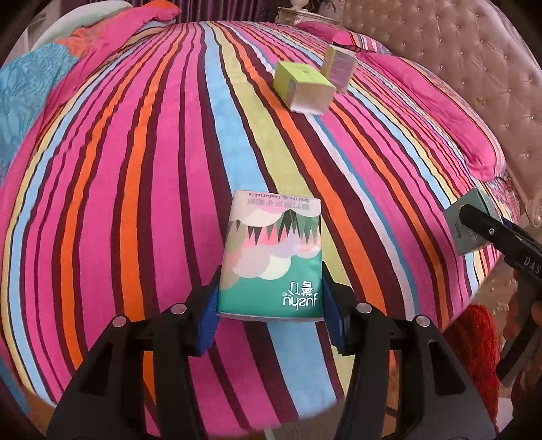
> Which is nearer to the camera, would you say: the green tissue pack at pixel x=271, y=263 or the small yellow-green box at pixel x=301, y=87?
I'd say the green tissue pack.
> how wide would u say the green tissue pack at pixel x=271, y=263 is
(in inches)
Somewhere near 1.8 in.
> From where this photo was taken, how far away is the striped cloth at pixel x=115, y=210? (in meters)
0.138 m or so.
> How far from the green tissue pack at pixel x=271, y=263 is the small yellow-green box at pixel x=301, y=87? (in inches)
8.5 in
